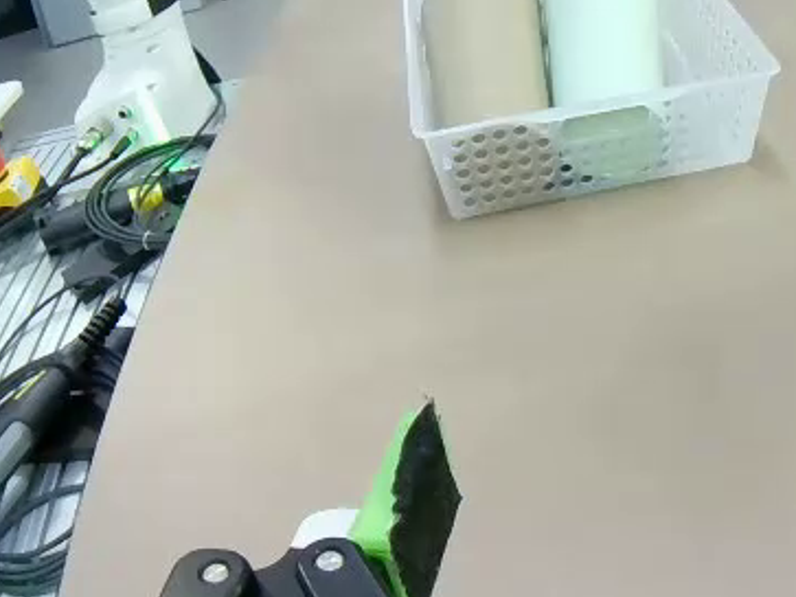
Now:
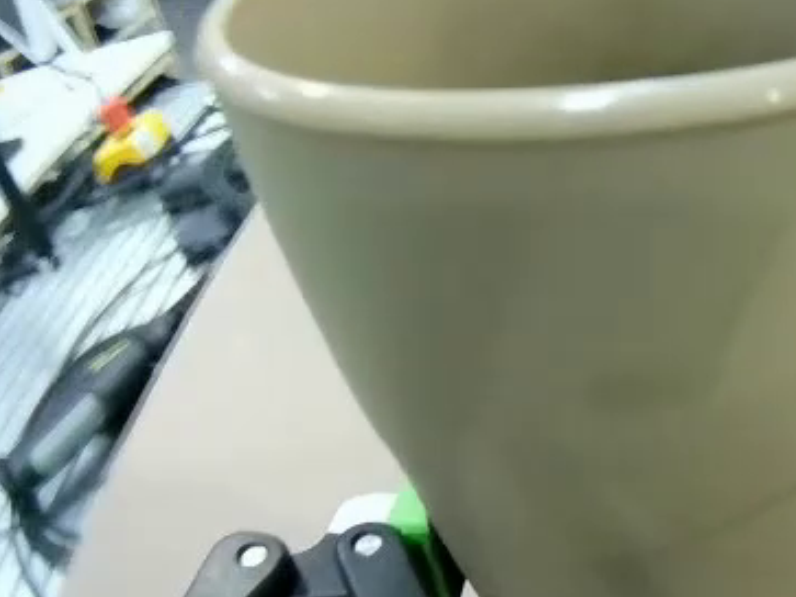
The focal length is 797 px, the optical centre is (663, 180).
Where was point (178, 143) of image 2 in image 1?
[53, 186]
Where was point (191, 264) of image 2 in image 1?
[84, 299]
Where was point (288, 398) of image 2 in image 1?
[249, 380]
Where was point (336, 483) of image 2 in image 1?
[311, 439]
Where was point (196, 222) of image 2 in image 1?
[81, 260]
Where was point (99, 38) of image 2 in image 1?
out of view
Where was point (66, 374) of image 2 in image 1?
out of view
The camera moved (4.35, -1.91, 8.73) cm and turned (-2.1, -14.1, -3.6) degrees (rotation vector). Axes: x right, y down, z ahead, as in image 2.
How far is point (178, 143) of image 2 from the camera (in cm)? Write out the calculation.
Same point in image 1: (53, 186)
Lens distortion: too large to triangulate
Depth: about 74.6 cm
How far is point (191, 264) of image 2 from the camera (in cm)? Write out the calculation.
Same point in image 1: (84, 299)
Lens distortion: too large to triangulate
Depth: about 65.0 cm
